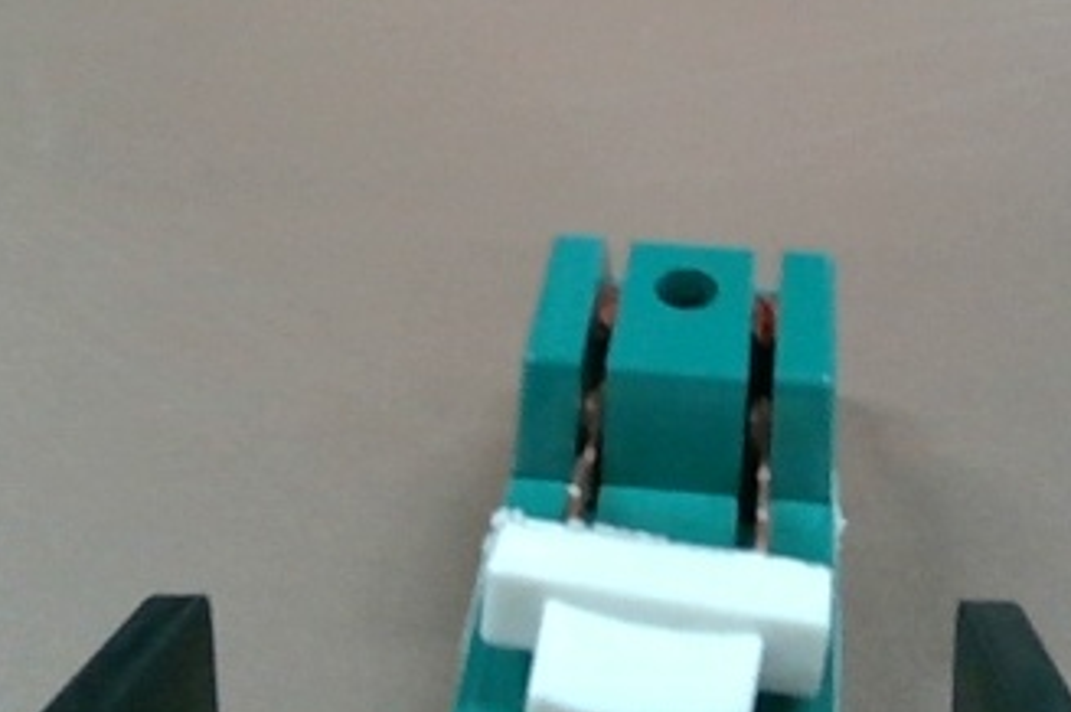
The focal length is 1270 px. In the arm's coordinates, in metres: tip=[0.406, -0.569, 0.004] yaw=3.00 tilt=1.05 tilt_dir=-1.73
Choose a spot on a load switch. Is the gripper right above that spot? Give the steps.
Load switch: at (674, 406)
Spot straight below the gripper: (583, 672)
Offset right in the picture: about 0.011 m
Offset up in the picture: about 0.017 m
Picture right, in the arm's axes = (cos(yaw), sin(yaw)) = (cos(3.00), sin(3.00)) = (-0.990, 0.141)
Picture up, in the arm's axes = (-sin(yaw), cos(yaw)) = (-0.141, -0.990)
Move = offset right * picture right + offset up * picture up = 0.011 * (-0.990, 0.141) + 0.017 * (-0.141, -0.990) = (-0.013, -0.015) m
New position = tip + move = (0.406, -0.569) + (-0.013, -0.015) = (0.393, -0.584) m
Distance to move = sqrt((-0.013)^2 + (-0.015)^2) = 0.01985 m
Lined up (within 0.02 m)? 0.01985 < 0.02, so yes
